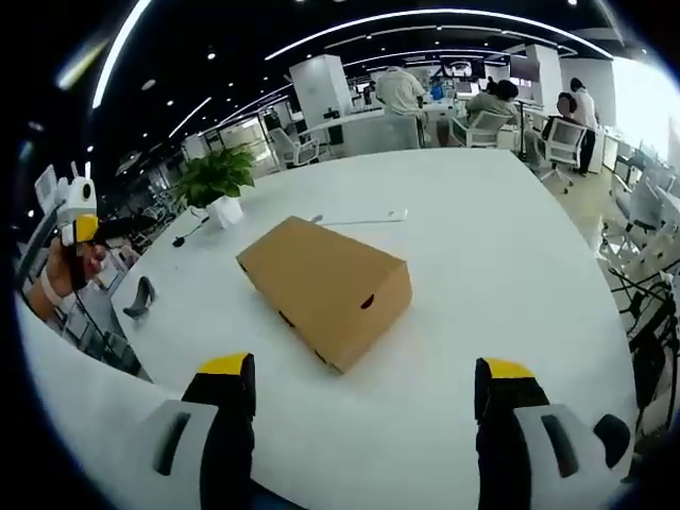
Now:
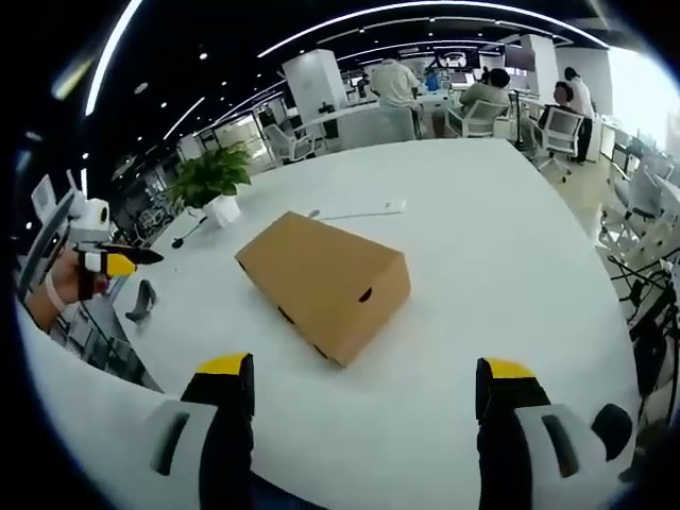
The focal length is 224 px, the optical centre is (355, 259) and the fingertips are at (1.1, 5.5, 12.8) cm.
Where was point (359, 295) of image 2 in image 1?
[361, 301]
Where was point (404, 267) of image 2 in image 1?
[406, 275]
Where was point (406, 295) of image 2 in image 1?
[408, 303]
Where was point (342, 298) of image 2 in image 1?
[344, 303]
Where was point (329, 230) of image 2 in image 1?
[332, 235]
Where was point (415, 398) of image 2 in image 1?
[416, 405]
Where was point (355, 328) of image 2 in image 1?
[356, 334]
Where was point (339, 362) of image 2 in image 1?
[338, 368]
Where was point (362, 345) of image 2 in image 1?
[363, 352]
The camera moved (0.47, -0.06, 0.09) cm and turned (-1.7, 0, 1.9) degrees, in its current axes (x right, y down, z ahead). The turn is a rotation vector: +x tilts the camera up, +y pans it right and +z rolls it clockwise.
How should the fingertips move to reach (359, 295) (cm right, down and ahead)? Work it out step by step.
In image 1: (361, 301)
Lens distortion: small
With the camera's turn undone = (361, 301) rotated by (1.7, 0, -1.9) degrees = (362, 294)
Shift in x = 362 − 359 = 3 px, too small to triangulate
Estimated depth ≈ 25.2 cm
Right of the camera = (x − centre x) × depth / focal length = (359 − 355) × 25.2 / 224 = 0.5 cm
Down from the camera = (y − centre y) × depth / focal length = (295 − 259) × 25.2 / 224 = 4.0 cm
Offset = (right, down, depth) − fingertips = (0.5, 4.0, 25.2) − (1.1, 5.5, 12.8) = (-0.6, -1.5, 12.4) cm
Is that point where the fingertips would close? no
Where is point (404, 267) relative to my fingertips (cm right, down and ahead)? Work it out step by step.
In image 1: (406, 275)
Lens distortion: small
With the camera's turn undone = (406, 275) rotated by (1.7, 0, -1.9) degrees = (406, 267)
Shift in x = 406 − 404 = 2 px, too small to triangulate
Estimated depth ≈ 28.8 cm
Right of the camera = (x − centre x) × depth / focal length = (404 − 355) × 28.8 / 224 = 6.3 cm
Down from the camera = (y − centre y) × depth / focal length = (267 − 259) × 28.8 / 224 = 1.0 cm
Offset = (right, down, depth) − fingertips = (6.3, 1.0, 28.8) − (1.1, 5.5, 12.8) = (5.2, -4.5, 16.0) cm
Is that point where the fingertips would close? no
